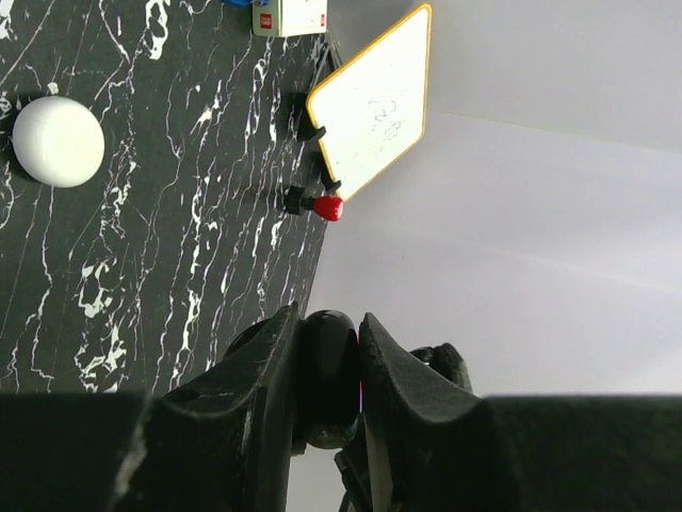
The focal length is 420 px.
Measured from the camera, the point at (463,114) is 81.4 centimeters away.
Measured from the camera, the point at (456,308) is 78.2 centimeters away.
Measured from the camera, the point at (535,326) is 74.7 centimeters away.
